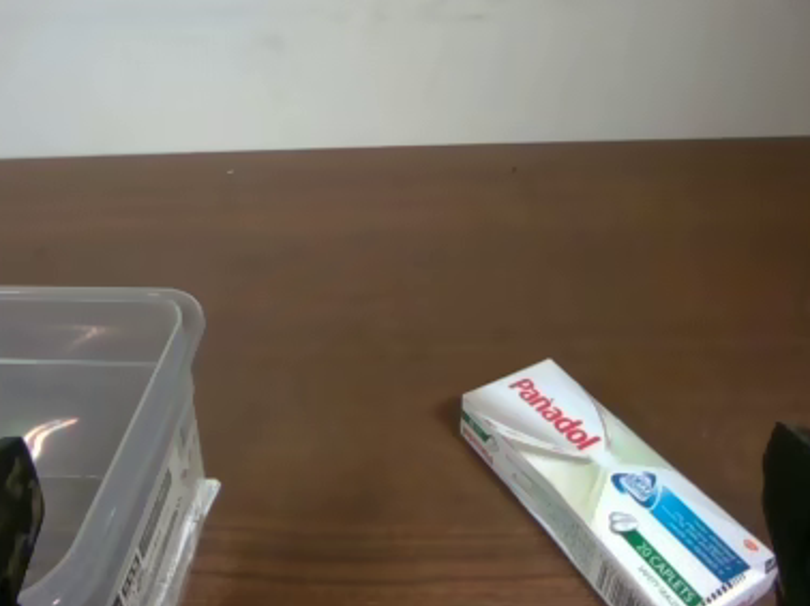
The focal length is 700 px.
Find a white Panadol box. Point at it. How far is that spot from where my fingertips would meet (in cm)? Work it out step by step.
Where the fingertips would meet: pixel (371, 475), depth ~ 9.5 cm
White Panadol box: pixel (658, 547), depth ~ 23.7 cm
Forward = object depth - fingertip depth = 23.7 - 9.5 = 14.2 cm
Right of the fingertips ~ 9.8 cm
Down from the fingertips ~ 7.8 cm
Straight-line distance = sqrt(forward**2 + right**2 + down**2) = sqrt(14.2**2 + 9.8**2 + 7.8**2) = 18.9 cm
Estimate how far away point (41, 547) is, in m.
0.09
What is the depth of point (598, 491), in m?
0.26
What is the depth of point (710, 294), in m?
0.42
